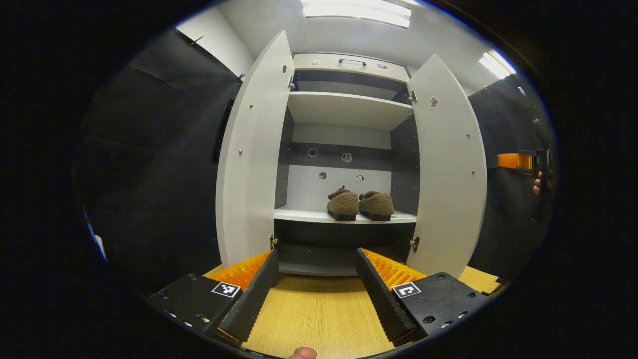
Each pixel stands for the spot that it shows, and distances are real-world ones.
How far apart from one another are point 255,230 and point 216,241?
926 mm

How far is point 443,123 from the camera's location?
0.956 feet

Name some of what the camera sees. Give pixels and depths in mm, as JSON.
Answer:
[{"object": "shoe cabinet", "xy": [349, 149], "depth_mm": 743}]

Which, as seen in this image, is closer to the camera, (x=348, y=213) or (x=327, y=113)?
(x=348, y=213)

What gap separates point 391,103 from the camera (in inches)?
18.48

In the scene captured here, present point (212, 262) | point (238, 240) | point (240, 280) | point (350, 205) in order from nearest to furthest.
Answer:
point (240, 280), point (238, 240), point (350, 205), point (212, 262)

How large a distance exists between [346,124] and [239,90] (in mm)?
601

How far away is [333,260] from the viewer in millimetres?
492

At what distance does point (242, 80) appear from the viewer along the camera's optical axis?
1009mm

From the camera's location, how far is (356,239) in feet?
2.153

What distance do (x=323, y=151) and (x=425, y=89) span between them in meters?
0.544

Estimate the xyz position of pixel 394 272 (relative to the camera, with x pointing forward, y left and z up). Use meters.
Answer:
(0.091, -0.056, -0.077)

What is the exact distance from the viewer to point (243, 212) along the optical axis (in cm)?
25.9

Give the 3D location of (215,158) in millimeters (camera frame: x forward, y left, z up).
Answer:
(906, 703, 181)

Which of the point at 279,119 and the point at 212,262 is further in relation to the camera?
the point at 212,262

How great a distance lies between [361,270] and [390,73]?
2.455 feet

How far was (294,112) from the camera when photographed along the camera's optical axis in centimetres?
62.7

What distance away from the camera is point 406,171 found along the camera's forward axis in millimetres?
562
